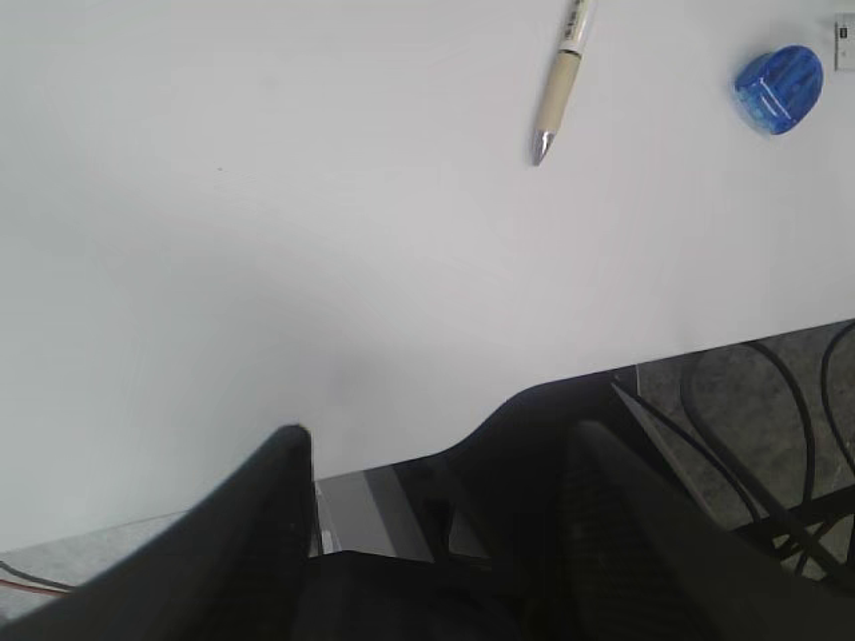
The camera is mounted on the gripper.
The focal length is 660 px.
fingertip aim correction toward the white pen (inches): 2.4 right, 2.4 up
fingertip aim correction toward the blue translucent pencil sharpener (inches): 6.8 right, 2.1 up
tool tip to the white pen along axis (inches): 9.2
